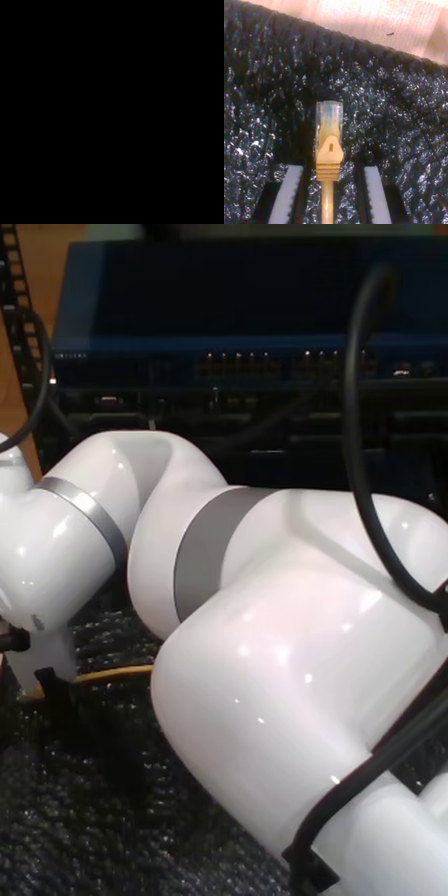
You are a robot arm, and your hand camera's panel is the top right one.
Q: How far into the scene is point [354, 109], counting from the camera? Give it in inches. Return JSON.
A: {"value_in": 5.2}
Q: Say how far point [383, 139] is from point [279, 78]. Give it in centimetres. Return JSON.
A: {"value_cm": 5.9}
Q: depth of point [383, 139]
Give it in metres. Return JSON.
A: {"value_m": 0.142}
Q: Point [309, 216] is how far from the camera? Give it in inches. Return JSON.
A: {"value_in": 6.2}
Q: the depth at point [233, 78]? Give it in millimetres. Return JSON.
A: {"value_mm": 122}
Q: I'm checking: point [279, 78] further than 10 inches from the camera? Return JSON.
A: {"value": false}
